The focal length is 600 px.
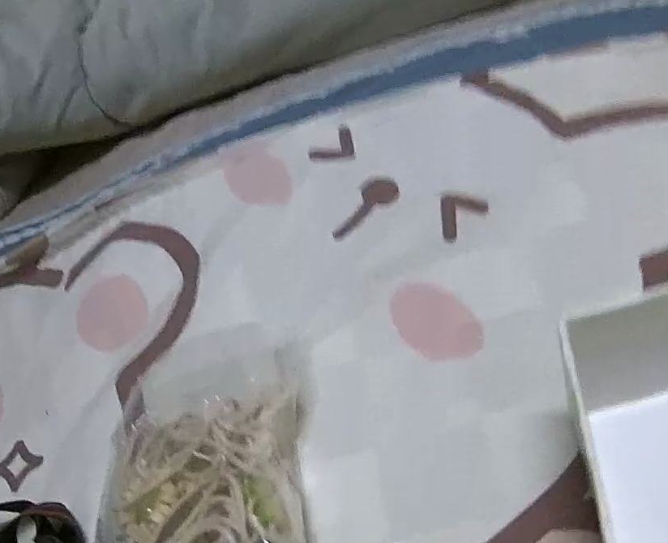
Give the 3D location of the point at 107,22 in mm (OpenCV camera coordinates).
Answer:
(-190, -230, 477)

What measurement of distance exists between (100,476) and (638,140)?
297mm

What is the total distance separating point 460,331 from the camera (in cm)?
23.0

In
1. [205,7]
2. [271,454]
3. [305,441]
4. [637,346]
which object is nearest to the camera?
[637,346]

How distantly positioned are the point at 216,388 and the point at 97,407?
6.6cm

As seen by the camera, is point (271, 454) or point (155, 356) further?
point (155, 356)

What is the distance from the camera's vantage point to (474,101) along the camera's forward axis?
0.302 meters

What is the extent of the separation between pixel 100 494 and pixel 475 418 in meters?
0.159

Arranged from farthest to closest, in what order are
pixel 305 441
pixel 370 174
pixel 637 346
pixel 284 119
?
pixel 284 119 > pixel 370 174 > pixel 305 441 > pixel 637 346

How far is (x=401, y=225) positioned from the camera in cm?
27.0

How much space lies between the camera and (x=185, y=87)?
488 mm

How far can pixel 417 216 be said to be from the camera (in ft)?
0.888

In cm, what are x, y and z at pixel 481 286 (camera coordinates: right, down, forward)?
(6.0, 0.5, 24.0)

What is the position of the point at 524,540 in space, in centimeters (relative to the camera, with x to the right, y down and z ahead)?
(6.1, 8.0, 16.7)

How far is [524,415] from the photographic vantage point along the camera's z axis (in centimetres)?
19.8

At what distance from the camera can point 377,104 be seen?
32.0 cm

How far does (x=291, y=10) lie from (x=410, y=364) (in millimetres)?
343

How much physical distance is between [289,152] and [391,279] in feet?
0.335

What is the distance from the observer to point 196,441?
0.207m

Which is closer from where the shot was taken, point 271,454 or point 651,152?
point 271,454

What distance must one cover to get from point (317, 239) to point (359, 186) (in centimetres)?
3.5

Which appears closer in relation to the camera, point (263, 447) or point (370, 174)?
point (263, 447)

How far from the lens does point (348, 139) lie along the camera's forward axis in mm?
310
